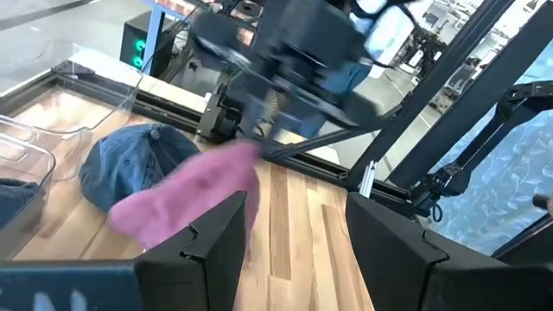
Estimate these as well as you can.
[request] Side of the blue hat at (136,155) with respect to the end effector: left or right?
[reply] left
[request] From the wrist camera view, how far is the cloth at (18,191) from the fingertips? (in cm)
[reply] 37.8 centimetres
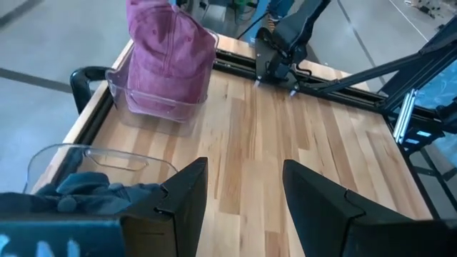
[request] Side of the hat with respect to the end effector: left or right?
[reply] left
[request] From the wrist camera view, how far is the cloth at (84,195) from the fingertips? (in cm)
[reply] 24.1 centimetres
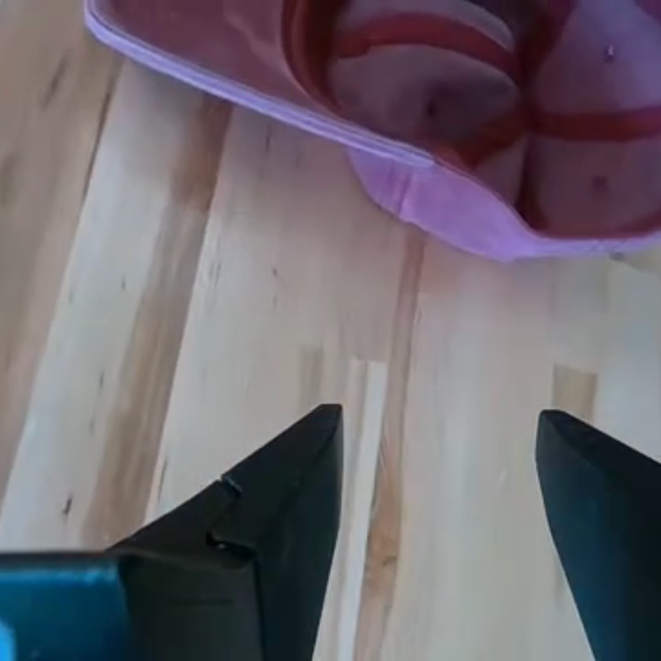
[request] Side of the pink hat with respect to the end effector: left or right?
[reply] right
